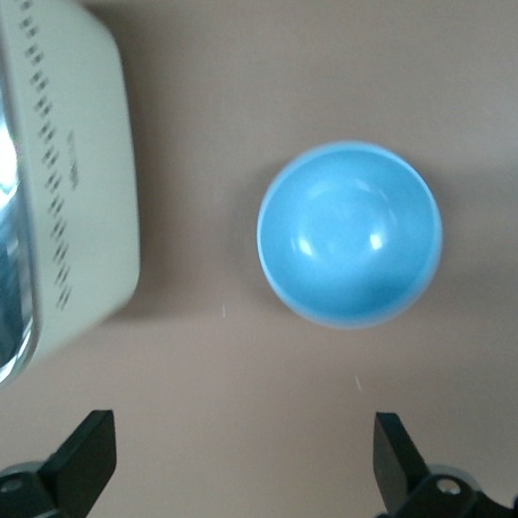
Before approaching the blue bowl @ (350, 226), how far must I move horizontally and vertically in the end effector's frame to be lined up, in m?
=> right: 0.075m, up: 0.082m
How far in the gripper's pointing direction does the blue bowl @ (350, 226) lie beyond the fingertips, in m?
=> 0.207m
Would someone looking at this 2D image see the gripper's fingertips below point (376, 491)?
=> no
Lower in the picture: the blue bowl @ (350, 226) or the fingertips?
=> the fingertips
